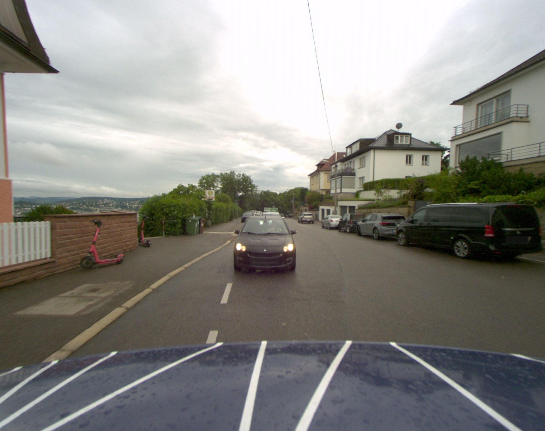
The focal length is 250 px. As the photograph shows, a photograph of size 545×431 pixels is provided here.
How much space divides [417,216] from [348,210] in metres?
20.9

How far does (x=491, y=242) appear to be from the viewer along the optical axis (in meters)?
7.87

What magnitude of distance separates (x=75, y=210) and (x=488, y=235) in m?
57.7

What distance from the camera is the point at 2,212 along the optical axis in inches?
244

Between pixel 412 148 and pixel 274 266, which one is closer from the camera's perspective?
pixel 274 266

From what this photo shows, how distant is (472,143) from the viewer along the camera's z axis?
19749mm

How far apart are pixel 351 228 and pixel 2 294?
1849 centimetres

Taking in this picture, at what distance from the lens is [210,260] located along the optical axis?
8.56 metres

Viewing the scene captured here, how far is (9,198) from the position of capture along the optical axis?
6.33 metres

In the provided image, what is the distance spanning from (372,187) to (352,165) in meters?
13.6

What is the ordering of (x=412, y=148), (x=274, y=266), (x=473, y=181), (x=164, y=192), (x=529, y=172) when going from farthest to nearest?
(x=164, y=192), (x=412, y=148), (x=473, y=181), (x=529, y=172), (x=274, y=266)

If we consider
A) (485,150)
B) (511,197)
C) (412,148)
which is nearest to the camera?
(511,197)

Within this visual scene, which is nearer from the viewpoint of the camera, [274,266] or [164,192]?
[274,266]

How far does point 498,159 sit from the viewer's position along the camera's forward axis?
691 inches

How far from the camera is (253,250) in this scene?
6.44 m

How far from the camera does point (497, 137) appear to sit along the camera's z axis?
19920 millimetres

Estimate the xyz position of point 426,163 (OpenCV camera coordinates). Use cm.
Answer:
(2309, -788, 3855)

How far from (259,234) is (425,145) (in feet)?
131

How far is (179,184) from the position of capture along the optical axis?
6073 cm

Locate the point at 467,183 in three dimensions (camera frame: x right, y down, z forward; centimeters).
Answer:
(1187, -196, 1564)

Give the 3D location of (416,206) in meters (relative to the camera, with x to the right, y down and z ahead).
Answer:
(10.53, -0.66, 18.78)

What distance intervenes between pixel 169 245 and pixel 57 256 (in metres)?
5.71

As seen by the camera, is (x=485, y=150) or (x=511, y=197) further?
(x=485, y=150)
